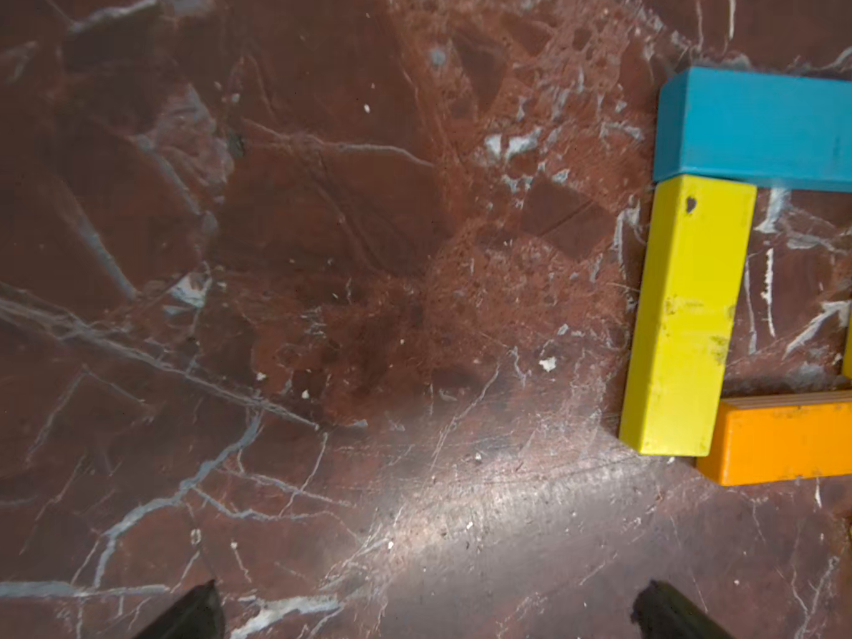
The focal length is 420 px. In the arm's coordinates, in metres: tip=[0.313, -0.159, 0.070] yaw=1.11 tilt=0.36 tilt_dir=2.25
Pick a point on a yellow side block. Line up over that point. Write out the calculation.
Yellow side block: pixel (701, 218)
Spot straight below the gripper: (405, 489)
Offset right in the image: about 0.097 m
Offset up in the image: about 0.090 m
Image right, in the arm's axes = (cos(yaw), sin(yaw)) = (cos(1.11), sin(1.11)) = (0.445, 0.896)
Image up, in the arm's axes = (-sin(yaw), cos(yaw)) = (-0.896, 0.445)
Move = offset right * image right + offset up * image up = 0.097 * (0.445, 0.896) + 0.090 * (-0.896, 0.445) = (-0.037, 0.127) m
Target = tip + move = (0.313, -0.159) + (-0.037, 0.127) = (0.276, -0.032) m
Length of the move = sqrt((-0.037)^2 + 0.127^2) = 0.132 m
Lined up already (within 0.02 m)? 0.132 >= 0.02, so no
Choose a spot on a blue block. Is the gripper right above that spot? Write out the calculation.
Blue block: pixel (776, 131)
Spot straight below the gripper: (405, 489)
Offset right in the image: about 0.121 m
Offset up in the image: about 0.116 m
Image right, in the arm's axes = (cos(yaw), sin(yaw)) = (cos(1.11), sin(1.11)) = (0.445, 0.896)
Image up, in the arm's axes = (-sin(yaw), cos(yaw)) = (-0.896, 0.445)
Move = offset right * image right + offset up * image up = 0.121 * (0.445, 0.896) + 0.116 * (-0.896, 0.445) = (-0.050, 0.160) m
Target = tip + move = (0.313, -0.159) + (-0.050, 0.160) = (0.263, 0.001) m
Length of the move = sqrt((-0.050)^2 + 0.160^2) = 0.168 m
Lined up (within 0.02 m)? 0.168 >= 0.02, so no
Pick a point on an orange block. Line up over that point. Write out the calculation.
Orange block: pixel (793, 436)
Spot straight below the gripper: (405, 489)
Offset right in the image: about 0.145 m
Offset up in the image: about 0.017 m
Image right, in the arm's axes = (cos(yaw), sin(yaw)) = (cos(1.11), sin(1.11)) = (0.445, 0.896)
Image up, in the arm's axes = (-sin(yaw), cos(yaw)) = (-0.896, 0.445)
Move = offset right * image right + offset up * image up = 0.145 * (0.445, 0.896) + 0.017 * (-0.896, 0.445) = (0.049, 0.137) m
Target = tip + move = (0.313, -0.159) + (0.049, 0.137) = (0.362, -0.022) m
Length of the move = sqrt(0.049^2 + 0.137^2) = 0.145 m
Lined up already (within 0.02 m)? 0.145 >= 0.02, so no
